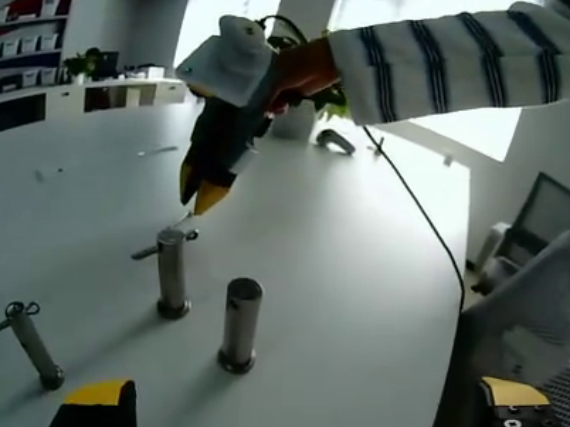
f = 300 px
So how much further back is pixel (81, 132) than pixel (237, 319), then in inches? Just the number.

18.1

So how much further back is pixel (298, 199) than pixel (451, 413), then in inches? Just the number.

11.4

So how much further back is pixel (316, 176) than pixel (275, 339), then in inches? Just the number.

15.0

